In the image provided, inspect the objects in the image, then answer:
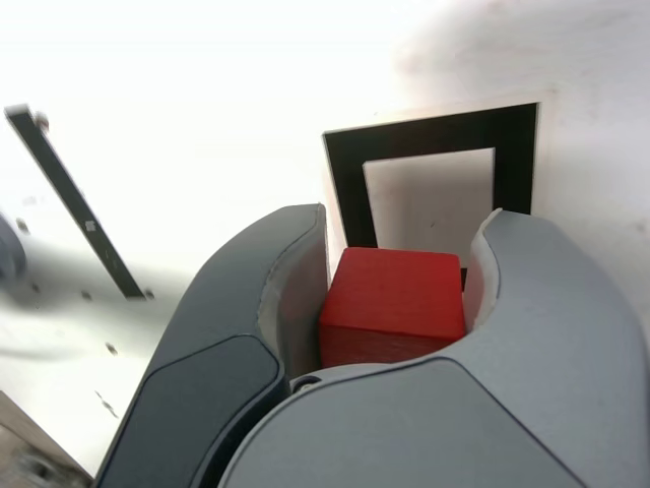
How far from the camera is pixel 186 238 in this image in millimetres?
261

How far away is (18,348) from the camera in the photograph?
1.329ft

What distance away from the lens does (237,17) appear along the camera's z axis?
17.6 centimetres

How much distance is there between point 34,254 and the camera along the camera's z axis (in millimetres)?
308

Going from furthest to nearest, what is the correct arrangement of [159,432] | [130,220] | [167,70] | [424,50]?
[130,220] → [167,70] → [424,50] → [159,432]

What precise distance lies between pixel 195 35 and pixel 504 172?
0.524 ft

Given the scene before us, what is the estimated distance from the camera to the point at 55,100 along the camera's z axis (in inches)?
8.73

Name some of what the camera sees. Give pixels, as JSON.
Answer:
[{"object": "red cube", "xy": [393, 302]}]

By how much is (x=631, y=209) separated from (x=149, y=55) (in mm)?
244

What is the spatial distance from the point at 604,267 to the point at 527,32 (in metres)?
0.13

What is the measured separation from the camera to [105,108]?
0.22 m

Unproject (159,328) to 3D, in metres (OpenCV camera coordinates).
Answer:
(-0.134, 0.070, 0.328)

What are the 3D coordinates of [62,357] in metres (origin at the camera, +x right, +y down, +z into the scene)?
(-0.261, 0.113, 0.395)

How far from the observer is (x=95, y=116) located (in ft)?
0.73

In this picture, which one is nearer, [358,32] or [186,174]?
[358,32]

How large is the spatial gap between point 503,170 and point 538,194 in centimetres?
2.2

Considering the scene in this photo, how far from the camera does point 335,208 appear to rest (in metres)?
0.22

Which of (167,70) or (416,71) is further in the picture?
(167,70)
